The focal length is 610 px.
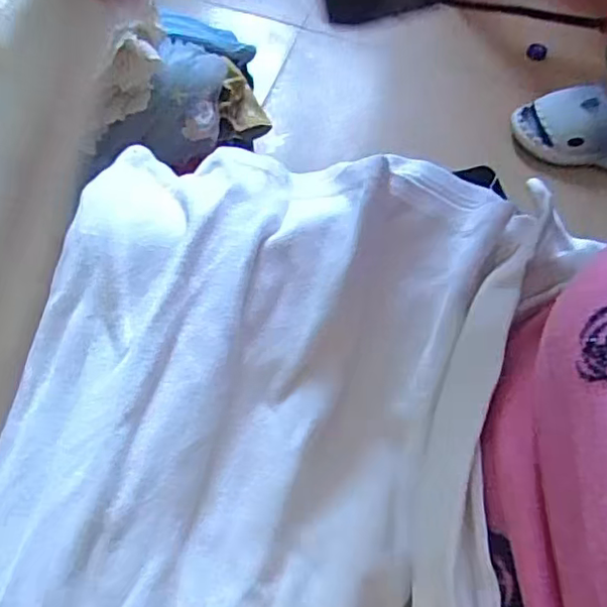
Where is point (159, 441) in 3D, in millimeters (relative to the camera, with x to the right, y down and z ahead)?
(-63, 60, 264)

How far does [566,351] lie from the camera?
0.724ft

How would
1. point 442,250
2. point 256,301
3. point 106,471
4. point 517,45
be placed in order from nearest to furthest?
point 106,471
point 256,301
point 442,250
point 517,45

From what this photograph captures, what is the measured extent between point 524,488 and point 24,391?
0.724 ft

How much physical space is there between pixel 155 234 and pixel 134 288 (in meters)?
0.032

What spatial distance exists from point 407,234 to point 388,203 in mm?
21

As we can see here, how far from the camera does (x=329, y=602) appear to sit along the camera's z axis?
0.874 feet

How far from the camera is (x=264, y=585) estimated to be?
10.27 inches

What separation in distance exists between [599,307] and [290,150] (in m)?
0.741

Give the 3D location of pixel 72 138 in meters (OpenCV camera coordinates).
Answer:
(-0.268, -0.191, 0.669)

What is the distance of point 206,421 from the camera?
0.900 feet

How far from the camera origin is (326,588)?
0.269 meters

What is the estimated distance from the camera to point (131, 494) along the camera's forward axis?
0.253 m

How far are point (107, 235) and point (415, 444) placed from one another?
186 mm

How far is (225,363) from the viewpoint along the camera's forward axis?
0.283 m

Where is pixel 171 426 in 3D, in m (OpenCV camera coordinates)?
(-0.059, 0.054, 0.267)

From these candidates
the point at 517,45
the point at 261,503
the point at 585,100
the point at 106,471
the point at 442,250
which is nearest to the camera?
the point at 106,471

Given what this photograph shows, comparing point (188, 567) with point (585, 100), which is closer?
point (188, 567)

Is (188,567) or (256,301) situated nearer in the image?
(188,567)

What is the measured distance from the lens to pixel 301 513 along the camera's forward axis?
11.10 inches

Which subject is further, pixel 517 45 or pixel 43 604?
pixel 517 45

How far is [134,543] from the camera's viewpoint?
0.812 ft

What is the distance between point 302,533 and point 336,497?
2.3cm
